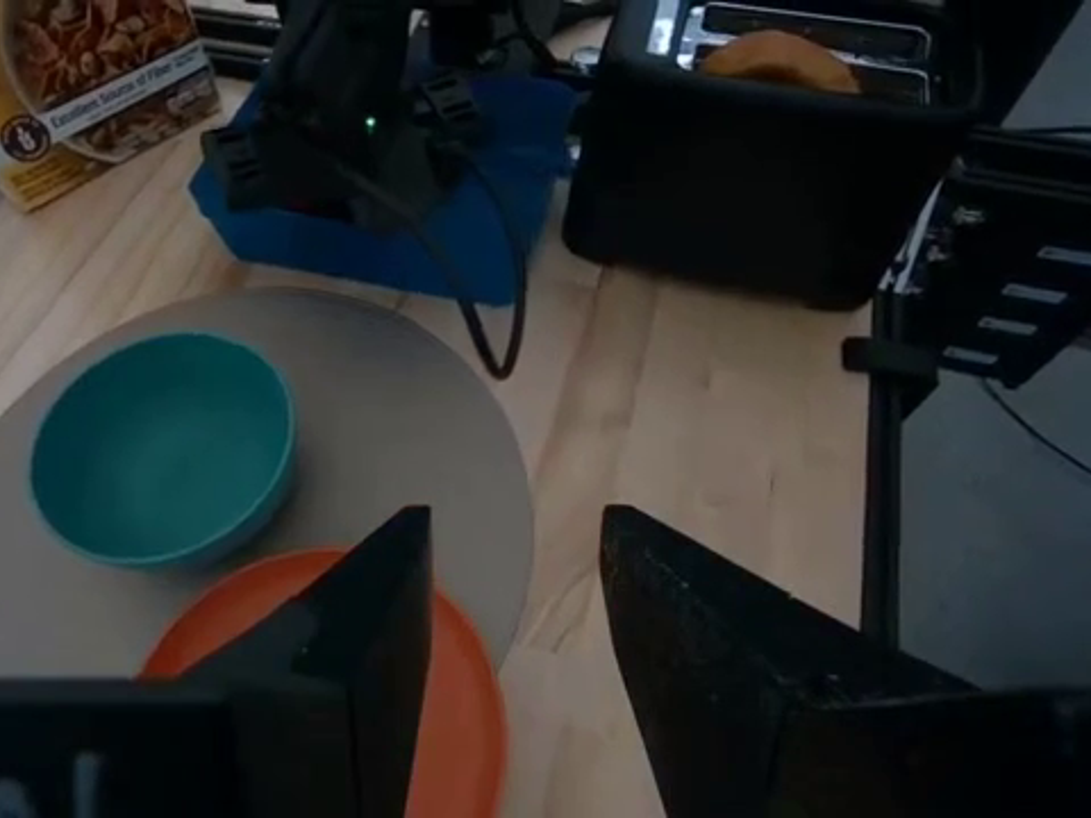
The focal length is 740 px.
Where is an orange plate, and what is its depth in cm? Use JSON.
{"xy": [457, 782], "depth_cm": 36.9}
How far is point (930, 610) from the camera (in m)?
1.30
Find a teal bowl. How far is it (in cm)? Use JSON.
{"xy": [164, 441], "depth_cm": 47.3}
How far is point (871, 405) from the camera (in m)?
0.50
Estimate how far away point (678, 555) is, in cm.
8.7
